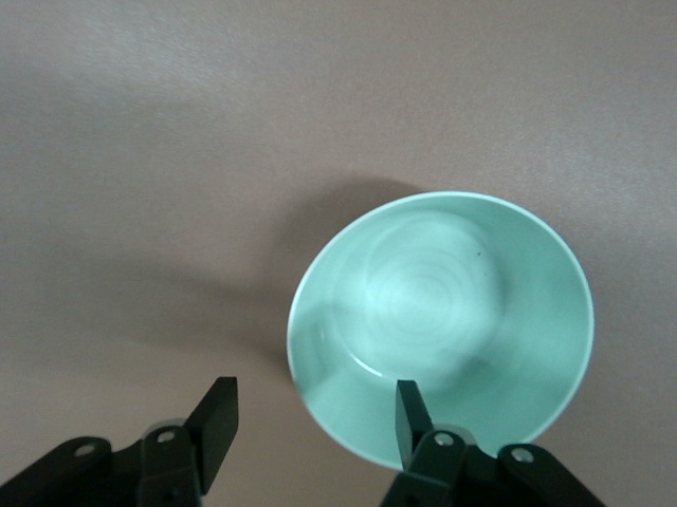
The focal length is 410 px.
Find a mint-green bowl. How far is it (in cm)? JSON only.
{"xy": [444, 306], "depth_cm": 20.4}
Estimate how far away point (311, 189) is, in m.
0.19
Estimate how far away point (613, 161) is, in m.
0.19
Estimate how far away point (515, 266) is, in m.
0.19
